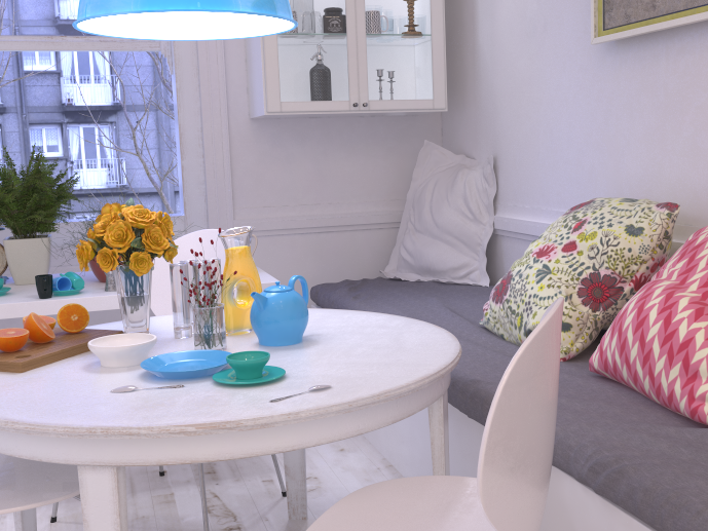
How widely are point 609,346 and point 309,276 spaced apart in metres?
2.35

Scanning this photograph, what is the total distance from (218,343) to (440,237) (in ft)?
6.75

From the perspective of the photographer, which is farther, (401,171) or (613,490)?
(401,171)

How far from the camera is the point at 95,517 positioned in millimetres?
1641

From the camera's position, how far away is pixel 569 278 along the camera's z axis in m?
2.54

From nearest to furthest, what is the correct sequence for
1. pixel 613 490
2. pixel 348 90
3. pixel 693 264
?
pixel 613 490 < pixel 693 264 < pixel 348 90

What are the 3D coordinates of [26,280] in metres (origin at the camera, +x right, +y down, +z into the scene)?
(-1.22, 0.06, 3.49)

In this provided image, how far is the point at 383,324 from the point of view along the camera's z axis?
2.37 m

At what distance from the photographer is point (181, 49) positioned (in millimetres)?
4131

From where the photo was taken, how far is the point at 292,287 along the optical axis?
222 centimetres

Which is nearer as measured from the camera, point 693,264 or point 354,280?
point 693,264

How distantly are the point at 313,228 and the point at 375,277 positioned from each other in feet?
1.30

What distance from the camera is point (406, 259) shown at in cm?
414

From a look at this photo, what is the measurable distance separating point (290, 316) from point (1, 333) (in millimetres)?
648

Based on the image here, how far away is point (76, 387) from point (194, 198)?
7.97 feet

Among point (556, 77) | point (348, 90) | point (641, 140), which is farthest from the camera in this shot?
point (348, 90)

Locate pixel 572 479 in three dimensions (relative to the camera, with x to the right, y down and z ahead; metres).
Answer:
(0.46, 0.45, 1.88)

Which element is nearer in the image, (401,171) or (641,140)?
(641,140)

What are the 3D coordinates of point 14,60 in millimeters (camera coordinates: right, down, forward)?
(-2540, -1544, 7017)

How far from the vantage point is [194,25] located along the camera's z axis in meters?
2.66

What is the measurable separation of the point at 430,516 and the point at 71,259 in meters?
2.84

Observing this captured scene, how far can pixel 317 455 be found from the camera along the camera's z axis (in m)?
3.27

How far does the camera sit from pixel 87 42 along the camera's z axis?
411 centimetres
